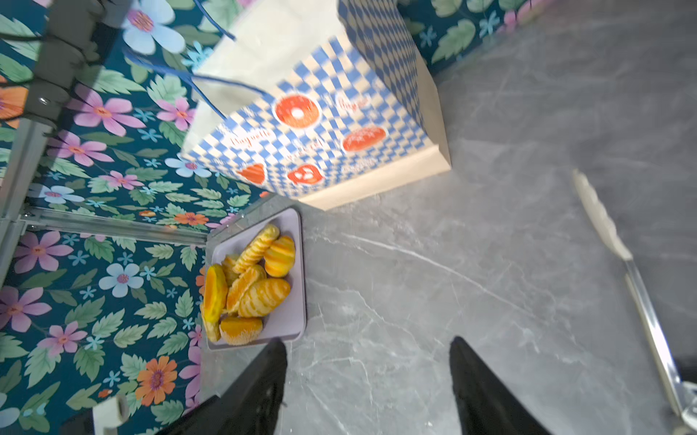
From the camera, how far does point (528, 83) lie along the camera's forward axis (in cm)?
35.7

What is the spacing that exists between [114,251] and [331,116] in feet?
2.705

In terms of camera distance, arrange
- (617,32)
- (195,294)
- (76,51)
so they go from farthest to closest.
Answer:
(195,294) → (617,32) → (76,51)

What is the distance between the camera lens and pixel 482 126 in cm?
38.1

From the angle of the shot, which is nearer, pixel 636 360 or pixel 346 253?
pixel 636 360

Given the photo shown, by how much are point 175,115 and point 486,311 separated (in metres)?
0.596

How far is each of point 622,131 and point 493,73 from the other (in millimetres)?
184

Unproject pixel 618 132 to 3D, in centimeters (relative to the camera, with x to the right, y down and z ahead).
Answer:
(30.0, -8.7, 28.9)

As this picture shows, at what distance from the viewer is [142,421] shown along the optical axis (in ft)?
2.033

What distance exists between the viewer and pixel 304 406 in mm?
459

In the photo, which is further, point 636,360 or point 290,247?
point 290,247

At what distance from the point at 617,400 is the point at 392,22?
44.5cm

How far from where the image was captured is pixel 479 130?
0.382 meters

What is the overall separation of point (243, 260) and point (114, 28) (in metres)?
0.423

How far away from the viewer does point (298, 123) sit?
0.267m

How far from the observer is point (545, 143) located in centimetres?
32.9

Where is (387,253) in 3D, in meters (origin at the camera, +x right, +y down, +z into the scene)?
(0.040, 0.071, 0.426)

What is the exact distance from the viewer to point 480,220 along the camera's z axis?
13.92 inches

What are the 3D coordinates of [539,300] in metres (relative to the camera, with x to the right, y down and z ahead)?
(0.213, 0.104, 0.298)

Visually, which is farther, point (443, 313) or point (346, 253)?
point (346, 253)

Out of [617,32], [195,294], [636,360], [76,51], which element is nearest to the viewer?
[636,360]

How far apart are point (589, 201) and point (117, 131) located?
2.361 feet

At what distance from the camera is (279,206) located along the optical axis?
63.5 centimetres
